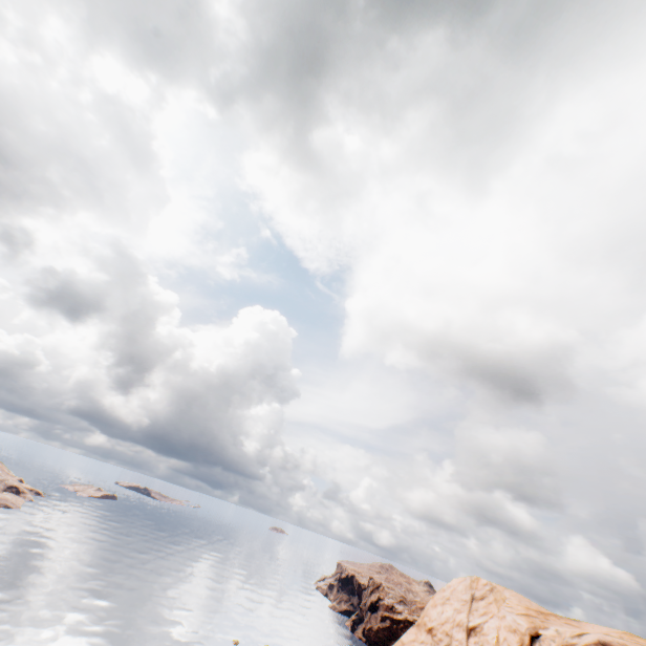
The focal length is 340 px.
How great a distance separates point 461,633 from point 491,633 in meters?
5.09

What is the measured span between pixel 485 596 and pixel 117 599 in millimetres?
76747

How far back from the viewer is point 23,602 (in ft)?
200

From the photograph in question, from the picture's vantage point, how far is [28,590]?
214 feet

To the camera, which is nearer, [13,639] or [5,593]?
[13,639]

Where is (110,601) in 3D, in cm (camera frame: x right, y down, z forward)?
(-4588, 6029, 7178)

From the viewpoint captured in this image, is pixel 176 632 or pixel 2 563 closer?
pixel 176 632

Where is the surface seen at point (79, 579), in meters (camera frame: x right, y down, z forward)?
(-56.76, 59.85, 77.33)

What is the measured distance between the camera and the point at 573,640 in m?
31.4

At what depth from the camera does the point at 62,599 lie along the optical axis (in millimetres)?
66266

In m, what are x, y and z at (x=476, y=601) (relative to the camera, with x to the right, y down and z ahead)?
(21.98, 40.00, 47.98)

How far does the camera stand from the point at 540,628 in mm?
35785

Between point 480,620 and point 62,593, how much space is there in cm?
8033

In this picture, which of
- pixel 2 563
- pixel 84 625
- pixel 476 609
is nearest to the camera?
pixel 476 609

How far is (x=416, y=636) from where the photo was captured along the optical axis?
50.0 meters

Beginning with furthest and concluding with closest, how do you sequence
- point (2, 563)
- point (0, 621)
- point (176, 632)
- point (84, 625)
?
point (2, 563) > point (176, 632) > point (84, 625) > point (0, 621)

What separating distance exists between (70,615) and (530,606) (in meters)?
77.7

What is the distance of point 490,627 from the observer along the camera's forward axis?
141 feet

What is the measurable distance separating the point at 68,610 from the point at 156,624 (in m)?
16.9

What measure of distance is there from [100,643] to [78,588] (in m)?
23.0

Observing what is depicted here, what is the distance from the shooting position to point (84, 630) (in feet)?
192

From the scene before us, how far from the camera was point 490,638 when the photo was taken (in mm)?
41574
